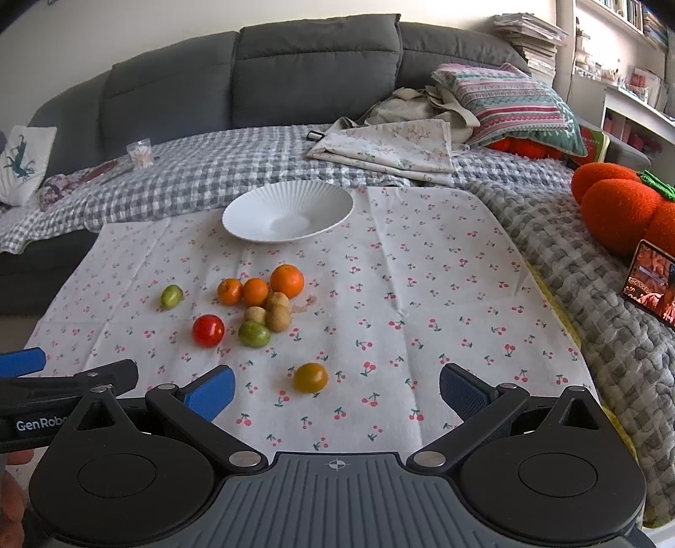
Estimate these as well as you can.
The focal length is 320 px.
1. Do you know how wide the yellow-orange tomato is?
A: 1.2 cm B: 3.3 cm C: 5.6 cm D: 2.0 cm
B
2. How far does the camera sit from the striped pillow?
A: 7.4 cm B: 29.8 cm C: 14.9 cm D: 59.6 cm
D
3. So how far away from us is the yellow-orange tomato in this picture?
A: 58.3 cm B: 27.8 cm
B
